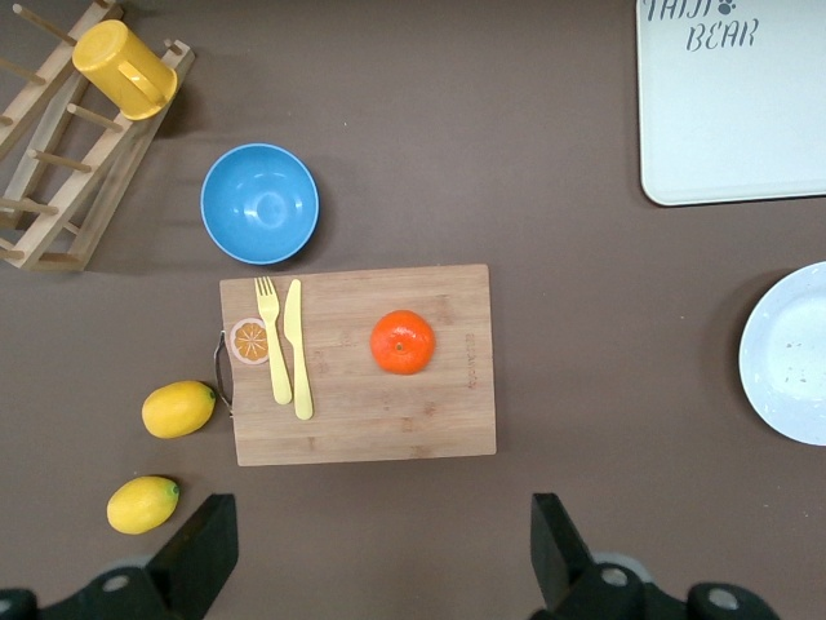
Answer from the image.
Question: What is the remaining forward travel for the fingers to reach the orange at column 403, row 339? [cm] Digits only.
Answer: 39.6

